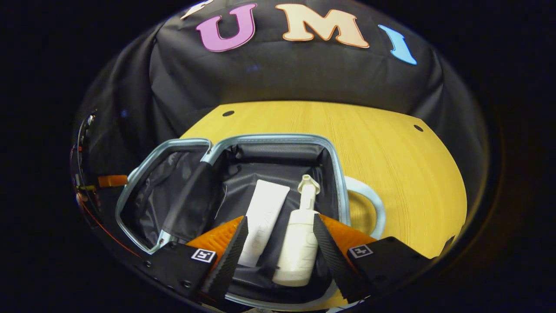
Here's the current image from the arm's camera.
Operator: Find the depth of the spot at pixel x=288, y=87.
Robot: 527 millimeters
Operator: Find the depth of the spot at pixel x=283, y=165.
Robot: 294 millimeters
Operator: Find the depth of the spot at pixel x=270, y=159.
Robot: 291 millimeters
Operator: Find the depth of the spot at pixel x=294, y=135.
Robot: 268 millimeters
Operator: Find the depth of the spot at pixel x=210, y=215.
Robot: 211 millimeters
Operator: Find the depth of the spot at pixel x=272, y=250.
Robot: 175 millimeters
